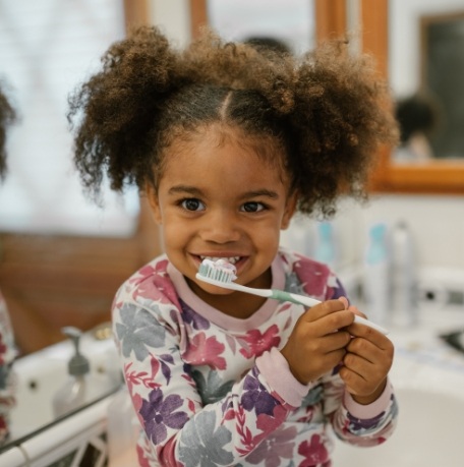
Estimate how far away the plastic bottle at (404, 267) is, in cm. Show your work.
Edge pixels: (403, 221), (405, 327)
True size ≈ 22.8 cm
Size in the image = √((405 − 403)² + (327 − 221)²) = 106 px
Focal length ≈ 590 px
Distance = focal length × true size ÷ size in the image = 590 × 22.8 ÷ 106 = 126.9 cm
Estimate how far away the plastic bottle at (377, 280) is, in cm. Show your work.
Edge pixels: (376, 223), (376, 323)
True size ≈ 21.3 cm
Size in the image = 323 − 223 = 100 px
Distance = focal length × true size ÷ size in the image = 590 × 21.3 ÷ 100 = 125.7 cm
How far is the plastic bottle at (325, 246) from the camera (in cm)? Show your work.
Edge pixels: (326, 220), (326, 264)
True size ≈ 9.7 cm
Size in the image = 264 − 220 = 44 px
Distance = focal length × true size ÷ size in the image = 590 × 9.7 ÷ 44 = 130.1 cm
